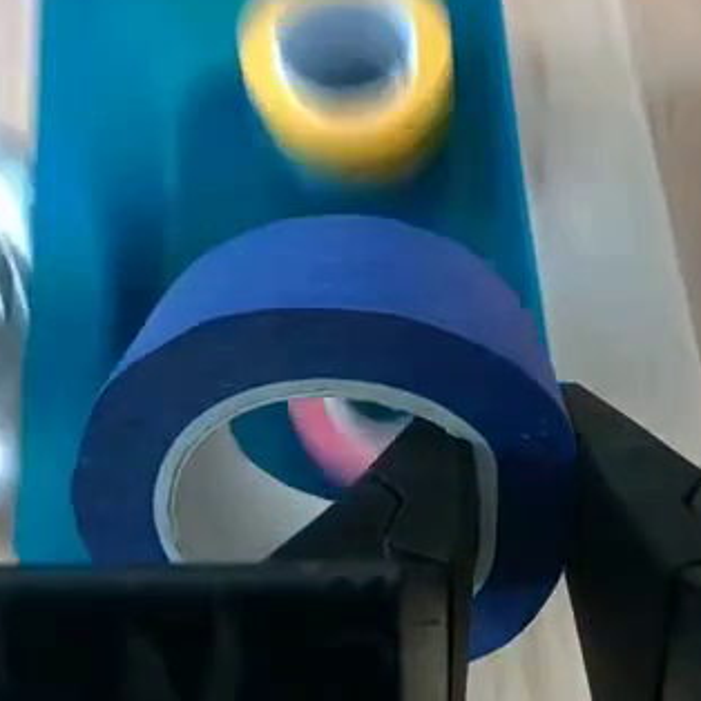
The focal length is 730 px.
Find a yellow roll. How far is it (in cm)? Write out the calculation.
Pixel: (347, 50)
Edge pixels: (242, 65), (452, 65)
Span in pixels = 452 − 242 = 210 px
Physical span ≈ 5.9 cm
Distance from the camera = focal length × physical span ÷ span in pixels = 730 × 5.9 ÷ 210 = 20.5 cm
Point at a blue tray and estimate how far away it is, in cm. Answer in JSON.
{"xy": [164, 175], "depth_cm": 24.9}
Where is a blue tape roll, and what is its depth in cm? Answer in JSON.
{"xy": [342, 298], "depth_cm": 7.7}
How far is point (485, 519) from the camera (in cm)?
8.5
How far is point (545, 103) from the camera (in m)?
0.253
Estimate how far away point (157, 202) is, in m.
0.245
